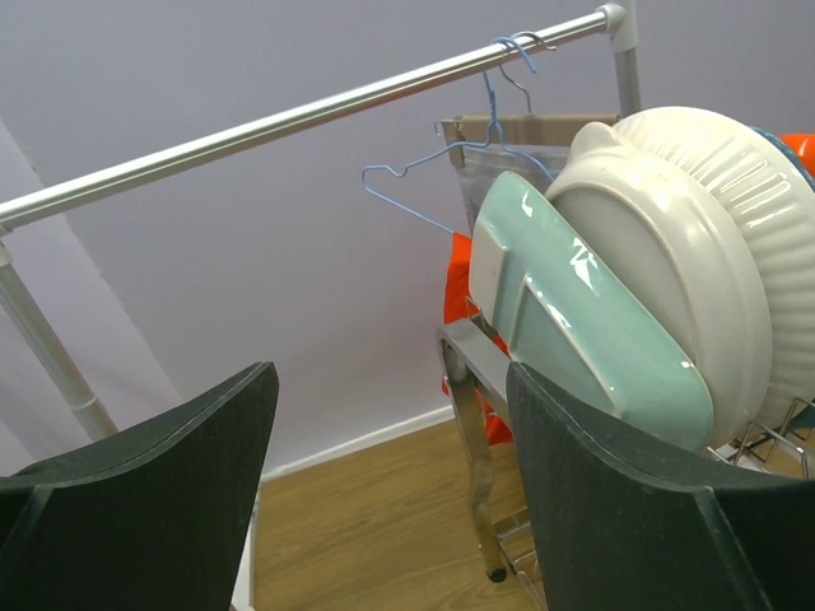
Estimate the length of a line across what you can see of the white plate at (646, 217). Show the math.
True size ≈ 17.3 cm
Edge pixels: (586, 126), (763, 395)
Apparent size = √((763 - 586)² + (395 - 126)²) = 322 px
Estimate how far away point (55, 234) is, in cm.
59.6
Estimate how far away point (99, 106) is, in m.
0.58
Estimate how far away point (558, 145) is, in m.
0.48
